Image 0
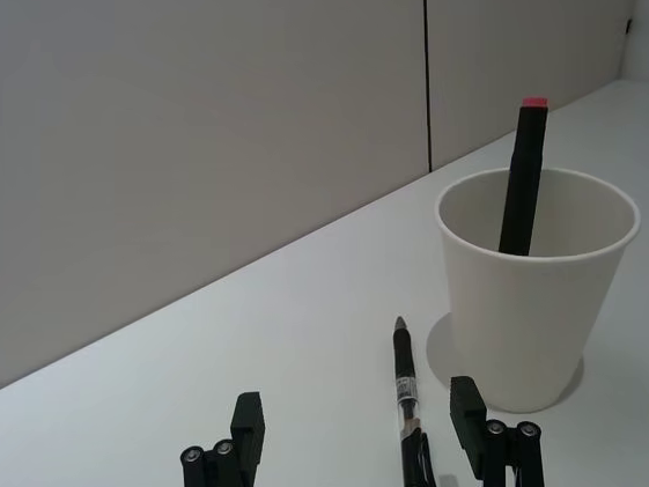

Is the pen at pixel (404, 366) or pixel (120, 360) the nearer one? The pen at pixel (404, 366)
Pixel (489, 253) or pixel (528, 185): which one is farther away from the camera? Pixel (528, 185)
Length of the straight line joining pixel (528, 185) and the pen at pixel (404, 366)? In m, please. 0.129m
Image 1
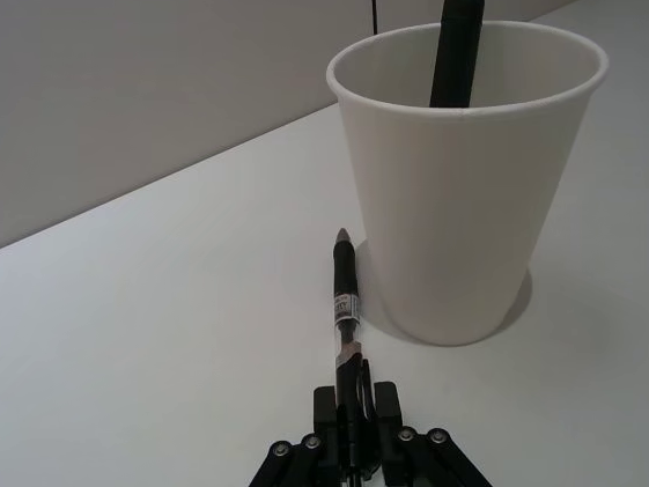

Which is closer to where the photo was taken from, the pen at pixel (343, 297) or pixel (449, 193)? Pixel (449, 193)
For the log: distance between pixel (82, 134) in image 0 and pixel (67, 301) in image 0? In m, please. 0.122m
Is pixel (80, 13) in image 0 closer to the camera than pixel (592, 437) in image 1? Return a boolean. False
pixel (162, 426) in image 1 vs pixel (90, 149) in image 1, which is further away Pixel (90, 149) in image 1
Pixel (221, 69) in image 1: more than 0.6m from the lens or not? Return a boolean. False
